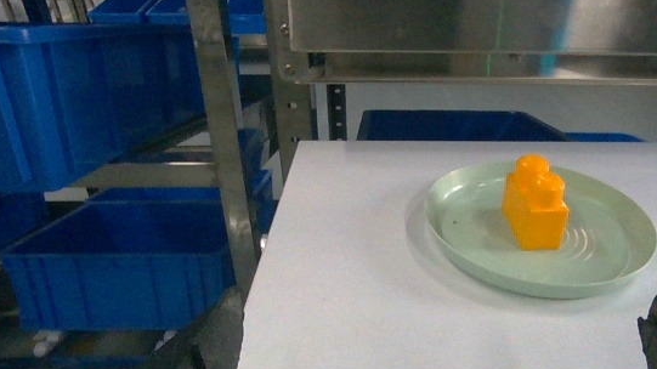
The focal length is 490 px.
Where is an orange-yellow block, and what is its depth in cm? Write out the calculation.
Position in the image: (534, 209)
Edges: (535, 154), (535, 249)
Apparent size = 249 - 154 = 95 px
Real size ≈ 7.4 cm
Depth = focal length · real size / apparent size = 490 · 7.4 / 95 = 38.2 cm
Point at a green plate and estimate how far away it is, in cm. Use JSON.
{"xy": [610, 242], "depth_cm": 39.1}
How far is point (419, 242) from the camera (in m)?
0.39
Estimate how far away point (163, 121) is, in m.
0.81
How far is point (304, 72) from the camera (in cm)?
52.6
